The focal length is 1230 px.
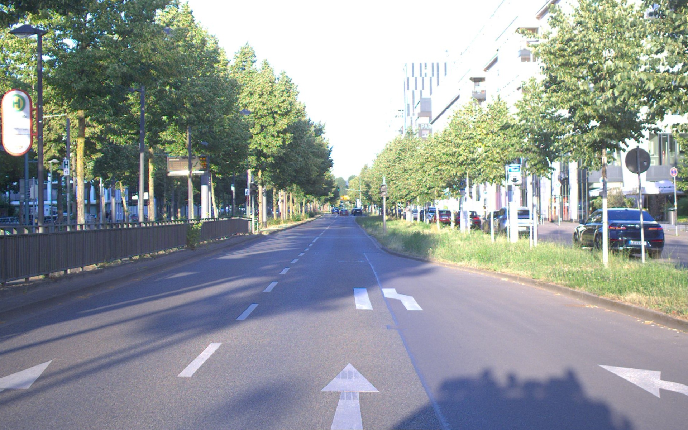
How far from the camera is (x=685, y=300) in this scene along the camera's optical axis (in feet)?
60.2

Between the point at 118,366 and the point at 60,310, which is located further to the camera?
the point at 60,310

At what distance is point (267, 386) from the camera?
10956 millimetres

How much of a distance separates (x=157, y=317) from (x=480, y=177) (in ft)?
136

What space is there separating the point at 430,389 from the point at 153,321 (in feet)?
23.0

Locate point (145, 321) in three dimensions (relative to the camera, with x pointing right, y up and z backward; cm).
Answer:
(-273, -153, -1705)

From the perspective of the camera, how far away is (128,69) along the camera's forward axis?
2565 centimetres

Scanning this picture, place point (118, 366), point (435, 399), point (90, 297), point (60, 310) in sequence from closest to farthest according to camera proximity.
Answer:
point (435, 399), point (118, 366), point (60, 310), point (90, 297)

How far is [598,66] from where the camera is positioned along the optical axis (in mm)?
27121

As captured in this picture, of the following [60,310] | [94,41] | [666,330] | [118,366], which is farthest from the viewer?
[94,41]

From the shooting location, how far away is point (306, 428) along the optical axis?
882 cm

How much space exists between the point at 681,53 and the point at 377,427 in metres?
9.91

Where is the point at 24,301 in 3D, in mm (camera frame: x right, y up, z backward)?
(-4794, -1363, -18570)

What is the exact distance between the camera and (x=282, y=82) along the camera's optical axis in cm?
7542

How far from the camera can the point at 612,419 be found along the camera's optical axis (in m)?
9.50

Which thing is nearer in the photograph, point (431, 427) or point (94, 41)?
point (431, 427)

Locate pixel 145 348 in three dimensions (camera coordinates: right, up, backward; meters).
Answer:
(-2.22, -1.54, -13.86)

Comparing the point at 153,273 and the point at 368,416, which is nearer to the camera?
the point at 368,416

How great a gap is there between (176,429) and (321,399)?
171 centimetres

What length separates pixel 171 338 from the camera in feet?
48.7

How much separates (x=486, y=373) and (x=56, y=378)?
13.5 ft

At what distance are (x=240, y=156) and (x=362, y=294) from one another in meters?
34.9

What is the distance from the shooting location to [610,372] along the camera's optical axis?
12307mm
